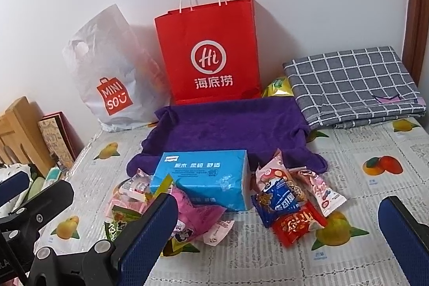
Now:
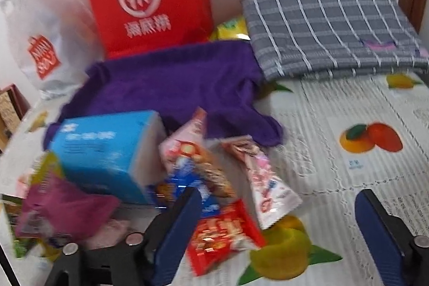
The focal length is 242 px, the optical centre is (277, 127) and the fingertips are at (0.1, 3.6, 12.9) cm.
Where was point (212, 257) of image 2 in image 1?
[296, 235]
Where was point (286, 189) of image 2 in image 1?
[337, 194]
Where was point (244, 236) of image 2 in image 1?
[315, 220]
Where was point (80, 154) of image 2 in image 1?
[192, 177]
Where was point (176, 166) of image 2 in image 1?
[270, 184]
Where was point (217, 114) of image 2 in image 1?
[285, 152]
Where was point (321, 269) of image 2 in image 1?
[358, 239]
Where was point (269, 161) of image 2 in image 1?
[323, 180]
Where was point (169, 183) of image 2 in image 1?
[268, 194]
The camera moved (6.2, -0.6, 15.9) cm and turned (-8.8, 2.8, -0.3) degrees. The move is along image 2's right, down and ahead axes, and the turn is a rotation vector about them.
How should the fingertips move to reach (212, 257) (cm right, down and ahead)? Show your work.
In image 1: (296, 235)
Lens distortion: too large to triangulate
Depth ≈ 16.9 cm
Right of the camera ≈ -5.2 cm
Down from the camera ≈ 10.4 cm
Offset = (right, down, depth) - fingertips = (-5.2, 10.4, 16.9) - (0.1, 3.6, 12.9) = (-5.3, 6.8, 4.0) cm
Would the fingertips close on that exact spot? no
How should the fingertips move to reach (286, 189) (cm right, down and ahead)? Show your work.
In image 1: (337, 194)
Lens distortion: too large to triangulate
Depth ≈ 19.5 cm
Right of the camera = (x - centre x) · depth / focal length = (286 - 277) · 19.5 / 242 = 0.7 cm
Down from the camera = (y - centre y) · depth / focal length = (189 - 127) · 19.5 / 242 = 5.0 cm
Offset = (right, down, depth) - fingertips = (0.7, 5.0, 19.5) - (0.1, 3.6, 12.9) = (0.6, 1.4, 6.6) cm
Would the fingertips close on that exact spot? no
